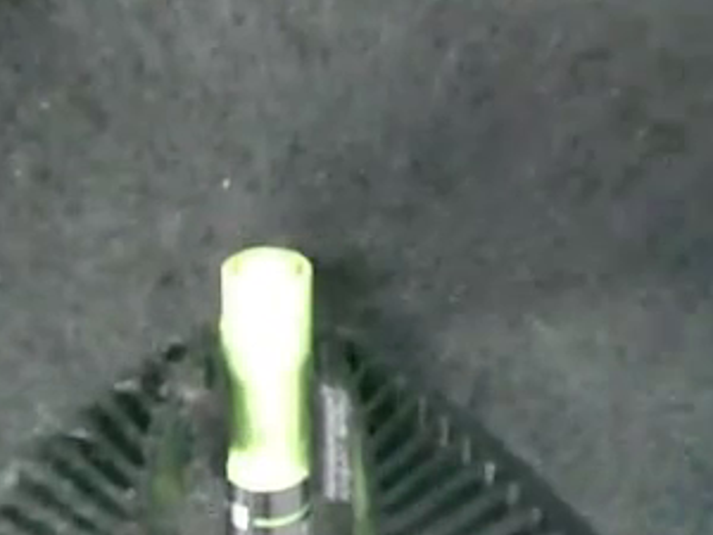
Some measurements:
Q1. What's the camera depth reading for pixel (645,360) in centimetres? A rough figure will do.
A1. 14

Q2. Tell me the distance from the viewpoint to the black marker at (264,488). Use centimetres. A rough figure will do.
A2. 13

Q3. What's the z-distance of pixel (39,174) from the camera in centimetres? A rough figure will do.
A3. 13

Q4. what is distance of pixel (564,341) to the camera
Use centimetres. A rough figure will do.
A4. 14

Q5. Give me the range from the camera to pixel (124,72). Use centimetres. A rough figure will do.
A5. 12

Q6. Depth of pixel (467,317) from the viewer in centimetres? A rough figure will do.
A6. 14

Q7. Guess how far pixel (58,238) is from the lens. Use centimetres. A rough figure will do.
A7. 13

